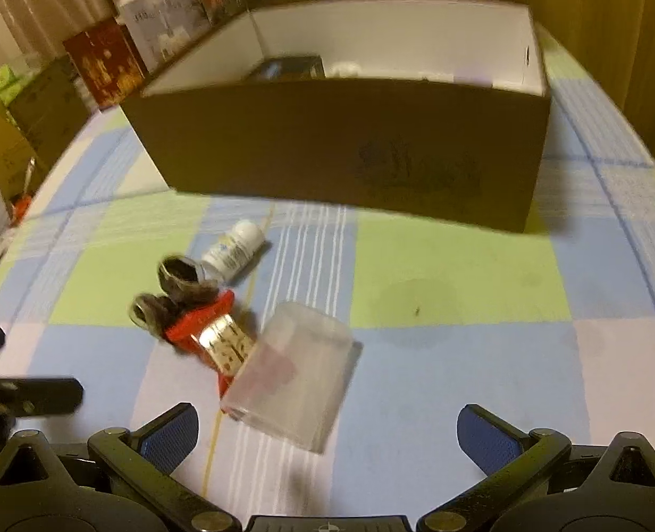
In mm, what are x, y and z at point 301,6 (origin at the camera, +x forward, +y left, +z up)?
(416, 32, 323)

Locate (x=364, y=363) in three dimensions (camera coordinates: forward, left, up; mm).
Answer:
(236, -23, -59)

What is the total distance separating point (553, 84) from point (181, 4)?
52.4cm

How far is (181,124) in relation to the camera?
307mm

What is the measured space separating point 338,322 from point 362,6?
0.371m

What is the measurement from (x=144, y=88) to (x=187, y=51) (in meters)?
0.077

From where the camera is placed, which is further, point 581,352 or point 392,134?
point 392,134

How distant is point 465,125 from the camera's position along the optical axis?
0.222 m

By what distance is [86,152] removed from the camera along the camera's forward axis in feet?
1.729

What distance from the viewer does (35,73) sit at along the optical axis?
39.44 inches

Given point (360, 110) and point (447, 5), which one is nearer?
point (360, 110)

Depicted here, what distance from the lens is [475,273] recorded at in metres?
0.262

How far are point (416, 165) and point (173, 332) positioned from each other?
0.197 m

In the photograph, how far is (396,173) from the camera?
277 millimetres

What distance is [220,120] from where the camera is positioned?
0.290m

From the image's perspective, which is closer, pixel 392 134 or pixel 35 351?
pixel 392 134

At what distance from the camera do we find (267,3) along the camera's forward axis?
0.425 m

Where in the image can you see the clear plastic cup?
(294,374)
